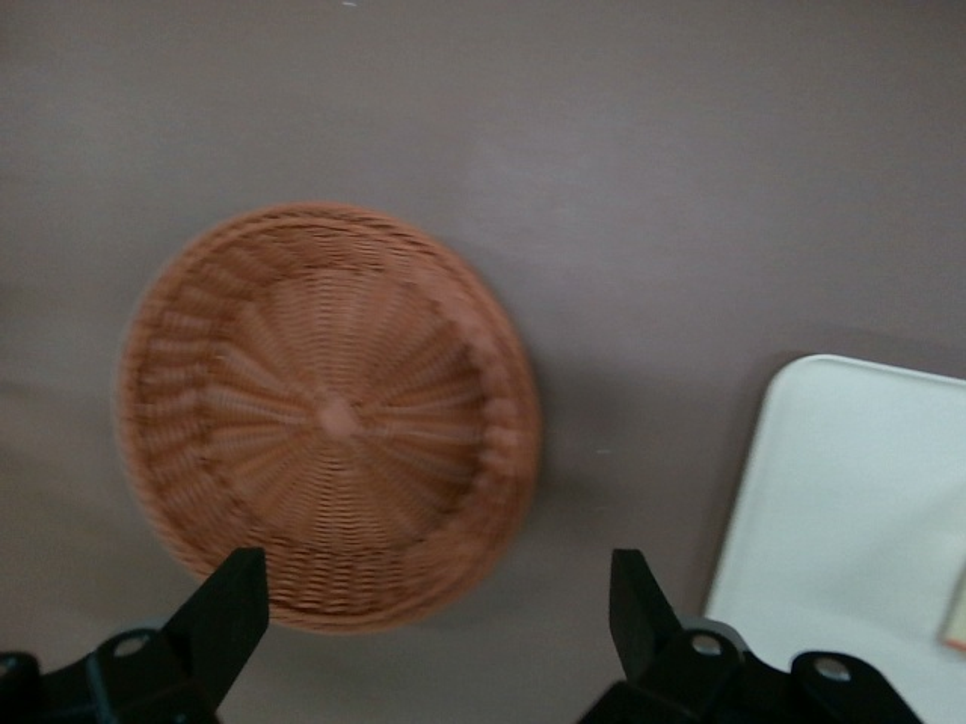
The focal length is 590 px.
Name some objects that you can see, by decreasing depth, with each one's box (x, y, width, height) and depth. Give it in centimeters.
1. brown wicker basket: [119, 204, 421, 428]; 42.7 cm
2. white plastic tray: [706, 356, 260, 368]; 40.7 cm

